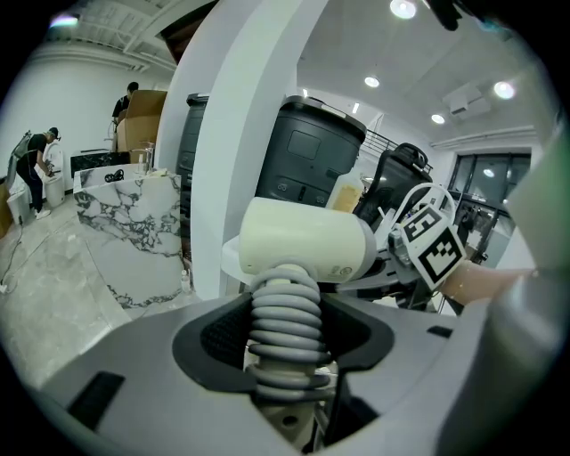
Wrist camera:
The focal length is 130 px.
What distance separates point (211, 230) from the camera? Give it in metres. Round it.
approx. 0.57m

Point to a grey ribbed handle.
(285, 330)

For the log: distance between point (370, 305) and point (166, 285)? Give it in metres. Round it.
approx. 1.03m

